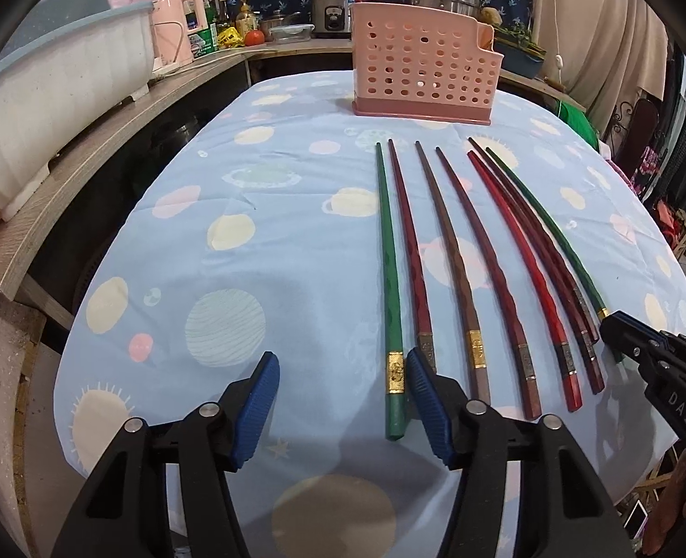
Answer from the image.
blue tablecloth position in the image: (295, 270)
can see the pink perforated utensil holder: Yes
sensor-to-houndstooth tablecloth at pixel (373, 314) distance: Not in this picture
